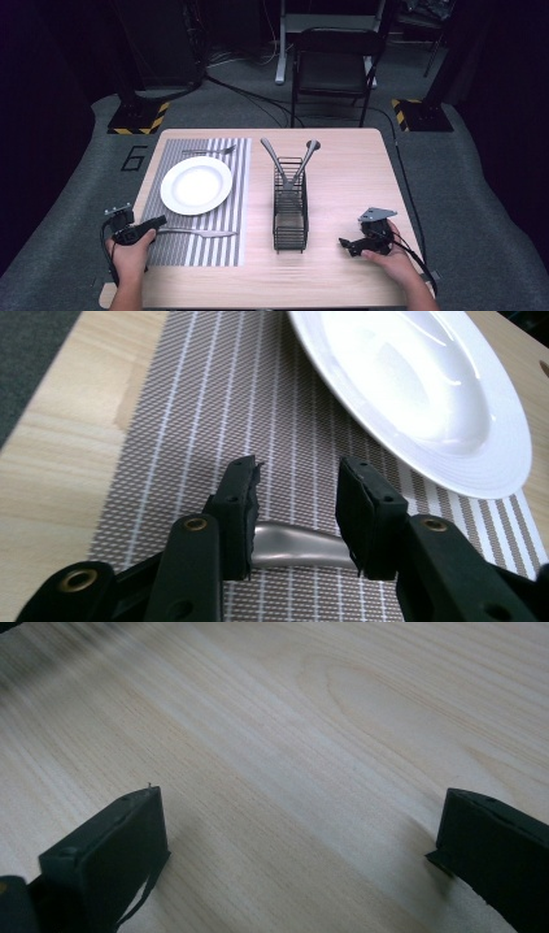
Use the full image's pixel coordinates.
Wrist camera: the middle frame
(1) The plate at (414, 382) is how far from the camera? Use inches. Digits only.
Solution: 8.7
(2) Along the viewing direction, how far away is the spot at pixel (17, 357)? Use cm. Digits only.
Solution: 73.3
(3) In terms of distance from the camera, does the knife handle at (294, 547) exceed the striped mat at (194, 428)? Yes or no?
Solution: No
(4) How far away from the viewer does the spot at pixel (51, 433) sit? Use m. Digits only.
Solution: 0.101
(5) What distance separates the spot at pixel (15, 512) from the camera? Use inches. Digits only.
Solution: 3.5
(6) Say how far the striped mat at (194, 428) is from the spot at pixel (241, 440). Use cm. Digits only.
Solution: 2.2
